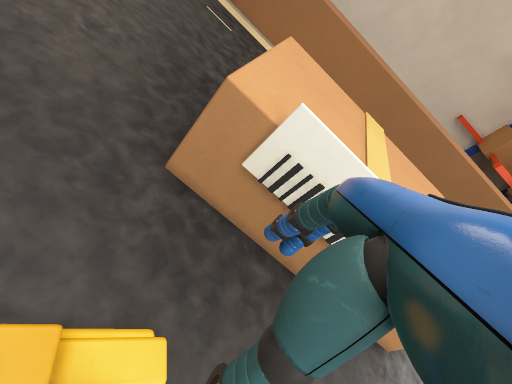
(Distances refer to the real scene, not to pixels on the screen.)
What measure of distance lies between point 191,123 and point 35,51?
0.354 metres

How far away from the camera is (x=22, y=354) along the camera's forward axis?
0.268 metres

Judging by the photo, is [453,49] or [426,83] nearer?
[453,49]

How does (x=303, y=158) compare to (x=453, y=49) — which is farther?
(x=453, y=49)

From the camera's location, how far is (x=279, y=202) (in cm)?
57.4

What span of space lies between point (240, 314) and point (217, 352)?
0.084 meters

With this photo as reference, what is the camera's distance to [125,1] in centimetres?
87.8

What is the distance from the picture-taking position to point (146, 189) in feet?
1.845

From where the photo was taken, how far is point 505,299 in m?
0.048

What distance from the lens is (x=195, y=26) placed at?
1.092m

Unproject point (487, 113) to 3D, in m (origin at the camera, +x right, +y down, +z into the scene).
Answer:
(2.536, -0.860, 3.000)

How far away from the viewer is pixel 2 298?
34.9 cm

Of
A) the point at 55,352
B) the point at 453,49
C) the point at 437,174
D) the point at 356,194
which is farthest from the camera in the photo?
the point at 453,49

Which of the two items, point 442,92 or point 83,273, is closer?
point 83,273

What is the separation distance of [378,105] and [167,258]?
1528 mm

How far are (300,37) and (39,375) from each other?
66.39 inches

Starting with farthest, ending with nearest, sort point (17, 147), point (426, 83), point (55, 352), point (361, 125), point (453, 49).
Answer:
point (426, 83), point (453, 49), point (361, 125), point (17, 147), point (55, 352)

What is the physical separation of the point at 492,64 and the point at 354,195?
3753 millimetres

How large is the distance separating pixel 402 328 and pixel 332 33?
5.548 feet

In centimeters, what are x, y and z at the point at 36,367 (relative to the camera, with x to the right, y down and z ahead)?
(-21.5, 17.2, 26.8)

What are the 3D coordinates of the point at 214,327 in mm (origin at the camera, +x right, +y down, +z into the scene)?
(-76, 247, 499)

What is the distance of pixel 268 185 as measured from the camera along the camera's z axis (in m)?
0.547

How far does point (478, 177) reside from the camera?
165.3 cm
